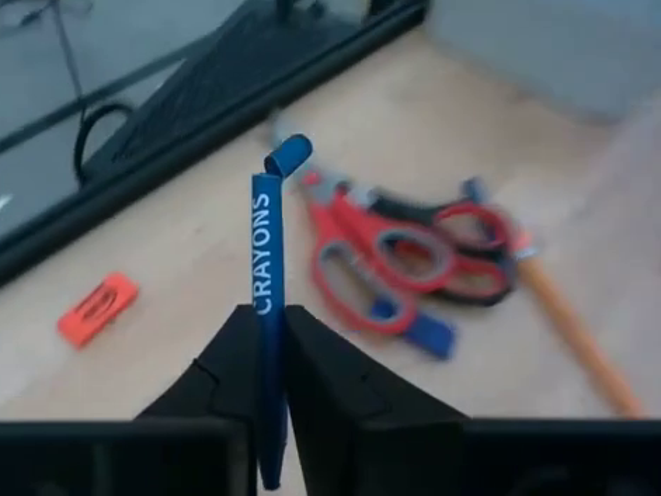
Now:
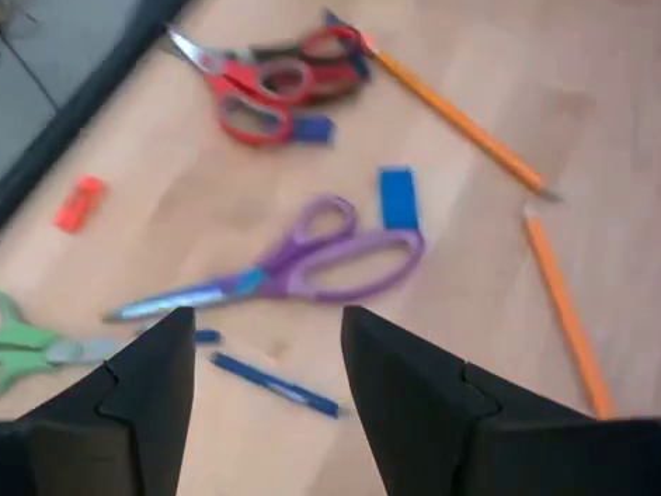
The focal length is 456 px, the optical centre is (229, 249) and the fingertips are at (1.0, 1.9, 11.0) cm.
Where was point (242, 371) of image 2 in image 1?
out of view
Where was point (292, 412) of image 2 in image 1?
out of view
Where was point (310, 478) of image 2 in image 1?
out of view
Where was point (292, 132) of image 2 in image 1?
[407, 330]
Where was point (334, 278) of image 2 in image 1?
out of view
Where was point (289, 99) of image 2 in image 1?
[412, 282]
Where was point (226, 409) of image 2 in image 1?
out of view
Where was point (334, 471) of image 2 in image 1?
out of view
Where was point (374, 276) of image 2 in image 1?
out of view
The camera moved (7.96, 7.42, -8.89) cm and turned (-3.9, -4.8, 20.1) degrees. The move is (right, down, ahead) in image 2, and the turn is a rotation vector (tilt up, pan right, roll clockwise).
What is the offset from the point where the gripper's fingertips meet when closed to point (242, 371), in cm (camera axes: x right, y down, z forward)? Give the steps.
Same point in image 1: out of view, so can't triangulate
Depth by eye ≈ 26.8 cm
Right of the camera = (x - centre x) × depth / focal length = (242 - 229) × 26.8 / 456 = 0.8 cm
Down from the camera = (y - centre y) × depth / focal length = (371 - 249) × 26.8 / 456 = 7.2 cm
From the fingertips = (right, down, depth) - fingertips = (0.8, 7.2, 26.8) - (1.0, 1.9, 11.0) = (-0.2, 5.3, 15.8) cm
Is that point where the fingertips would close? no
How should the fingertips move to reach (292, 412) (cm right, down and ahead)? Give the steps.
Same point in image 1: out of view, so can't triangulate
Depth by eye ≈ 25.5 cm
Right of the camera = (x - centre x) × depth / focal length = (292 - 229) × 25.5 / 456 = 3.5 cm
Down from the camera = (y - centre y) × depth / focal length = (412 - 249) × 25.5 / 456 = 9.1 cm
From the fingertips = (right, down, depth) - fingertips = (3.5, 9.1, 25.5) - (1.0, 1.9, 11.0) = (2.5, 7.2, 14.5) cm
Is that point where the fingertips would close? no
